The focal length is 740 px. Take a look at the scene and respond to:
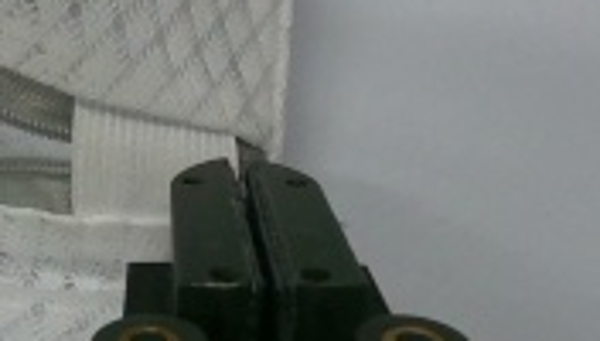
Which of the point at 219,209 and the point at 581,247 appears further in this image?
the point at 581,247

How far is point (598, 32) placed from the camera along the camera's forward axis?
0.543 feet

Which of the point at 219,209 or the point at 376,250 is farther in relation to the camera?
the point at 376,250

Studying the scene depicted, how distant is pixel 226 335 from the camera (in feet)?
0.261

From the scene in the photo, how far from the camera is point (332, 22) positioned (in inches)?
6.62

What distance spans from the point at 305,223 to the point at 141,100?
57 mm

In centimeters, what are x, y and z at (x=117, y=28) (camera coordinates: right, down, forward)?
(-3.5, -2.7, 13.6)

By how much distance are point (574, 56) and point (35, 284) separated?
0.394ft

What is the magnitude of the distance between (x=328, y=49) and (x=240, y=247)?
0.089m

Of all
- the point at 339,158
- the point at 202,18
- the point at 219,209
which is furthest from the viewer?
the point at 339,158

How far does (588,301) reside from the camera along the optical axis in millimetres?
151

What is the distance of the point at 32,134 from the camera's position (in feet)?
0.484

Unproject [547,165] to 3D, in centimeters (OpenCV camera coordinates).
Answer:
(4.9, -0.1, 16.0)

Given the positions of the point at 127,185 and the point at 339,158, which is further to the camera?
the point at 339,158

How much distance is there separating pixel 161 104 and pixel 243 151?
0.018 m

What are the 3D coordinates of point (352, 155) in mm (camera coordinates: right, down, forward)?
(10, -3, 161)

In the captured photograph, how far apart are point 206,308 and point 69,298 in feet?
0.231

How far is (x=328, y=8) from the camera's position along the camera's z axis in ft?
0.553

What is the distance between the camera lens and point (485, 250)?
15.4cm

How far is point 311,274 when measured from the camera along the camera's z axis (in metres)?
0.082

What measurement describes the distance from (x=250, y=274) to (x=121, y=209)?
6.6cm

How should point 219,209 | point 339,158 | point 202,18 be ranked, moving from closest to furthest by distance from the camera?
point 219,209, point 202,18, point 339,158

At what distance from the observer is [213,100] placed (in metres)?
0.138
